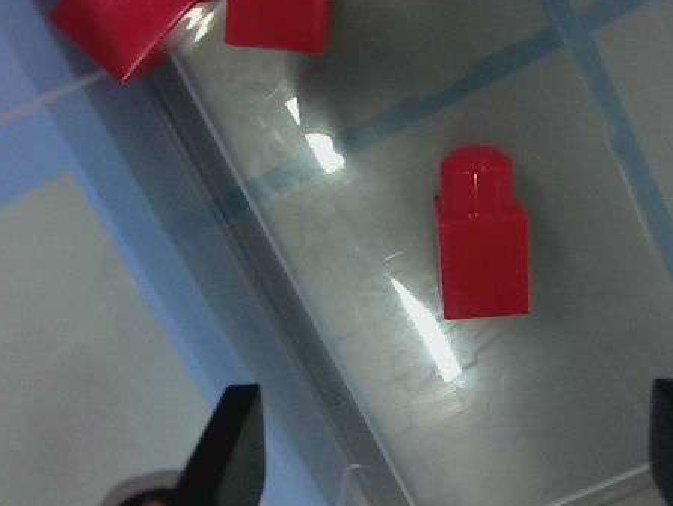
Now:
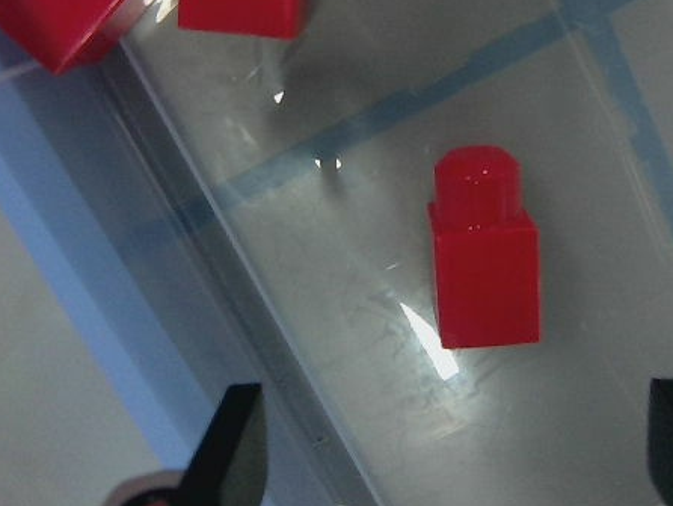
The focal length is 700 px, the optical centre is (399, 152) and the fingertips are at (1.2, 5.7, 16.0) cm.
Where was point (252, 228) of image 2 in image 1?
[281, 217]
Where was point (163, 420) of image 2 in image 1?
[207, 378]
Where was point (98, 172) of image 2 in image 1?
[154, 166]
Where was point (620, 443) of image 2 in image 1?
[604, 410]
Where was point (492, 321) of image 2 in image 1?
[487, 295]
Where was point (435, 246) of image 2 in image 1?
[439, 232]
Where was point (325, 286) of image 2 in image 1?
[343, 267]
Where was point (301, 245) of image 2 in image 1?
[322, 231]
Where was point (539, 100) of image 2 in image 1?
[531, 107]
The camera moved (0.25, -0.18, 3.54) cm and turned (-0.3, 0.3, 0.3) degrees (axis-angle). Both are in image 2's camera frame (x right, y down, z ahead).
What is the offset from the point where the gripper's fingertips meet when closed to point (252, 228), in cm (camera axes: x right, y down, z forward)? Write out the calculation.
Match in image 1: (281, 217)
Lens distortion: small
With the camera's turn undone = (281, 217) rotated by (0.3, -0.3, -0.3) degrees = (278, 214)
Disparity in x = 278 - 252 = 26 px
Pixels from centre = 278 - 399 = -121 px
Depth = (focal length · move right - pixels from centre · move ahead) / disparity = (700 · 0.25 - (-121) · 3.54) / 26 = (175 - (-428.34)) / 26 = 603.34 / 26 = 23.2 cm
Right of the camera = (x - centre x) · depth / focal length = (252 - 399) · 23.2 / 700 = -4.9 cm
Down from the camera = (y - centre y) · depth / focal length = (228 - 152) · 23.2 / 700 = 2.5 cm
Offset = (right, down, depth) - fingertips = (-4.9, 2.5, 23.2) - (1.2, 5.7, 16.0) = (-6.1, -3.2, 7.2) cm
Between the fingers? no
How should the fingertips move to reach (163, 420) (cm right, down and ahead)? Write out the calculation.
Match in image 1: (207, 378)
Lens distortion: small
With the camera's turn undone = (207, 378) rotated by (0.3, -0.3, -0.3) degrees = (205, 375)
Disparity in y = 375 - 420 = -45 px
Pixels from centre = 375 - 152 = 223 px
Depth = (focal length · move down - pixels from centre · move ahead) / disparity = (700 · (-0.18) - 223 · 3.54) / (-45) = (-126 - 789.42) / (-45) = -915.42 / (-45) = 20.3 cm
Right of the camera = (x - centre x) · depth / focal length = (163 - 399) · 20.3 / 700 = -6.8 cm
Down from the camera = (y - centre y) · depth / focal length = (420 - 152) · 20.3 / 700 = 7.8 cm
Offset = (right, down, depth) - fingertips = (-6.8, 7.8, 20.3) - (1.2, 5.7, 16.0) = (-8.0, 2.1, 4.3) cm
Between the fingers? no
